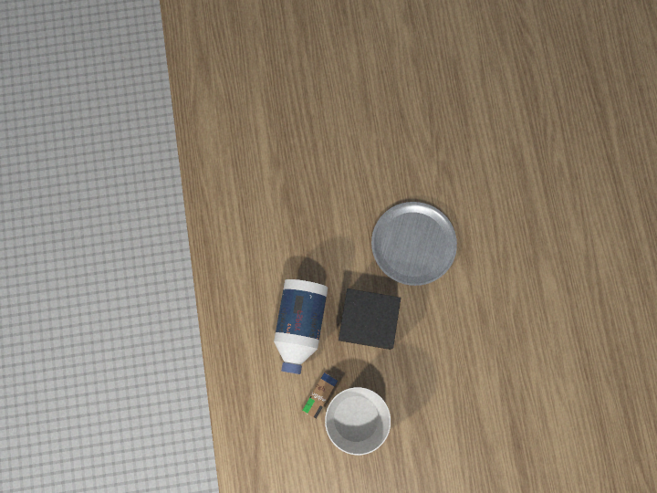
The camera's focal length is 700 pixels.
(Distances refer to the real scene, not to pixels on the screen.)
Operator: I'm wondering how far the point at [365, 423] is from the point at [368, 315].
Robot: About 16.6 centimeters
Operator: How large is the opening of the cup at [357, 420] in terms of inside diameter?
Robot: About 9.1 centimeters
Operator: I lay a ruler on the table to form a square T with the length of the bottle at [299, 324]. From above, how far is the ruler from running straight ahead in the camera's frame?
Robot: About 80°
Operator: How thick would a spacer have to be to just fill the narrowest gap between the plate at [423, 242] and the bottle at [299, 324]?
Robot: About 9.1 centimeters
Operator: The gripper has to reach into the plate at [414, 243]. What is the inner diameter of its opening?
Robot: About 13.0 centimeters
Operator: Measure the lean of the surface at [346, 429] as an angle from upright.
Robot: About 90°
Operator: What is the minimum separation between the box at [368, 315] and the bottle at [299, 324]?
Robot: About 2.9 centimeters
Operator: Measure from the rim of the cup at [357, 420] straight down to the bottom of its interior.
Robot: About 6.4 centimeters
